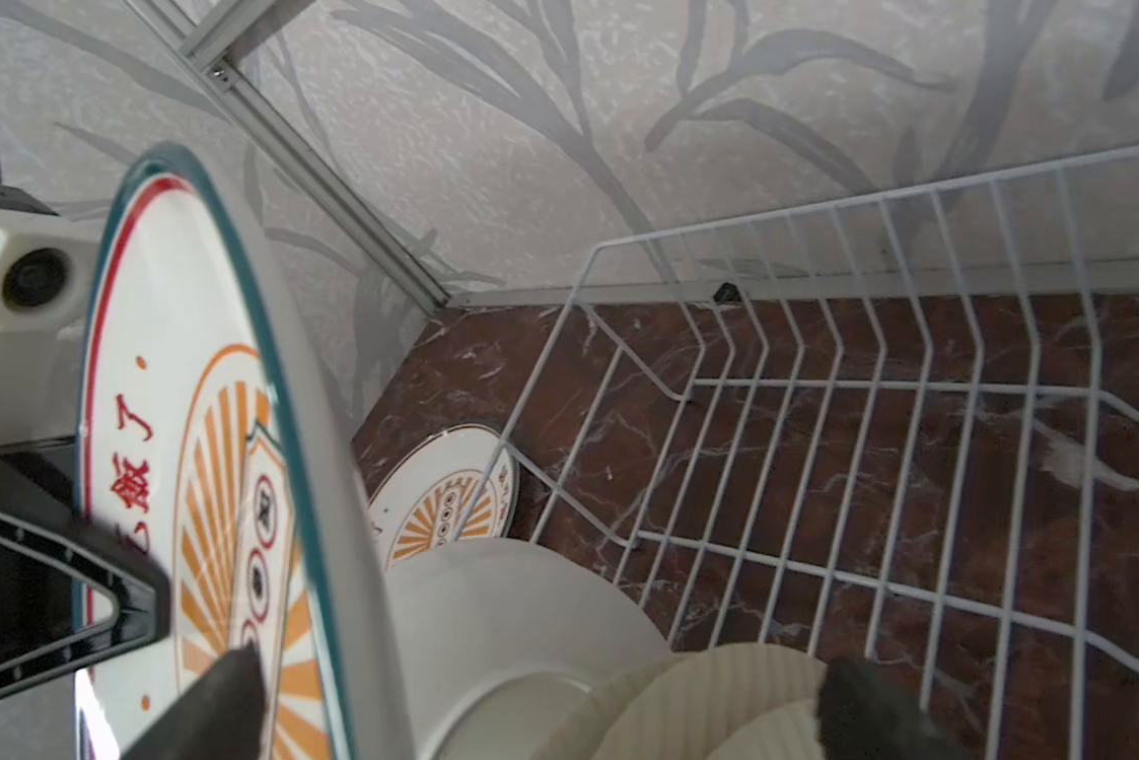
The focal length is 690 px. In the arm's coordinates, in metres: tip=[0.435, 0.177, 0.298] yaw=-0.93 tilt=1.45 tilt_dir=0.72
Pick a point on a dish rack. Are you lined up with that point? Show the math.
Dish rack: pixel (932, 374)
Spot straight below the gripper: (539, 679)
Offset right in the picture ≈ 0.089 m
Offset up in the picture ≈ 0.262 m
Picture right, in the arm's axes = (cos(yaw), sin(yaw)) = (cos(-0.93), sin(-0.93)) = (0.598, -0.802)
Picture up, in the arm's axes = (-sin(yaw), cos(yaw)) = (0.802, 0.598)
Move = offset right · picture right + offset up · picture up = 0.089 · (0.598, -0.802) + 0.262 · (0.802, 0.598) = (0.263, 0.085) m
New position = tip + move = (0.435, 0.177) + (0.263, 0.085) = (0.698, 0.262) m
Length of the move = √(0.263² + 0.085²) = 0.276 m
Lined up (within 0.02 m)? 0.276 ≥ 0.02, so no
